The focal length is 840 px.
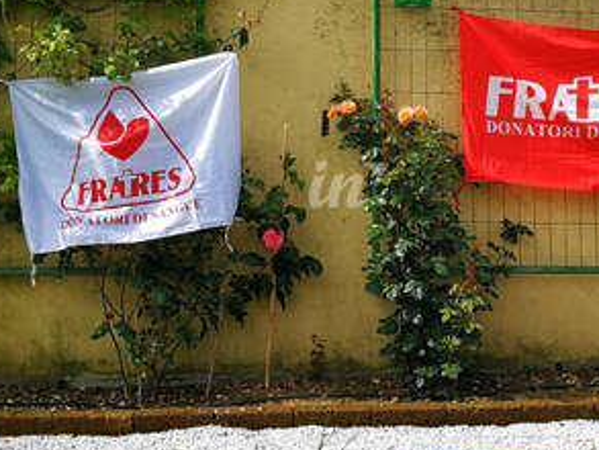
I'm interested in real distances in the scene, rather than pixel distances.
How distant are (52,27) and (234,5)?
40.7 inches

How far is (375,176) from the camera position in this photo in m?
4.48

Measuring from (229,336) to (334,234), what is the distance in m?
0.83

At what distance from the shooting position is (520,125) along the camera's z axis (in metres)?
4.84

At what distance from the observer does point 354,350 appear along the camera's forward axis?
4.86 m

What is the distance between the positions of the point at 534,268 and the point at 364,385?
1192 millimetres

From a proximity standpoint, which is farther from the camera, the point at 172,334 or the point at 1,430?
the point at 172,334

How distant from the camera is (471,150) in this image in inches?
189

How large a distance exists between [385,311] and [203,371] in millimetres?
1082

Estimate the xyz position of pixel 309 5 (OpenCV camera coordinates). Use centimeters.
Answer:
(6, -130, 492)

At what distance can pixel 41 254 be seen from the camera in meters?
4.72

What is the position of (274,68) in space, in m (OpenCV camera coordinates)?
(-0.14, -0.91, 4.89)

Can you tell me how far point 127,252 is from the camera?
4.63m

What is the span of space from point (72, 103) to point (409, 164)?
1819 millimetres

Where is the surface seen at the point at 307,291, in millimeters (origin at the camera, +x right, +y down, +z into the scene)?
(52, 379, 4861)

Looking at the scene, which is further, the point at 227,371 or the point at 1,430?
the point at 227,371

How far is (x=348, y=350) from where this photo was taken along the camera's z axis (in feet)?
15.9

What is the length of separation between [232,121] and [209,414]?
1.48m

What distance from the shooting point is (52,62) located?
4.47 metres

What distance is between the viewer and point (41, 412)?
402 cm
